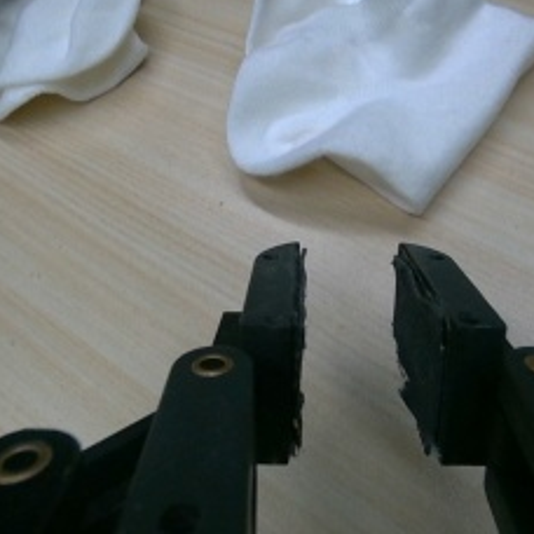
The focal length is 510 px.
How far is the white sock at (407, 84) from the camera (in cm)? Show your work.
Actual span ≈ 8.5 cm
Endpoints: (246, 46), (499, 106)
Span in pixels = sqrt((499 - 246)^2 + (106 - 46)^2) = 260 px
Depth = focal length * actual span / span in pixels = 510 * 8.5 / 260 = 16.7 cm
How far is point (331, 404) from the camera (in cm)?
12.5
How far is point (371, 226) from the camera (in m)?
0.148
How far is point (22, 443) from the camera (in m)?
0.060
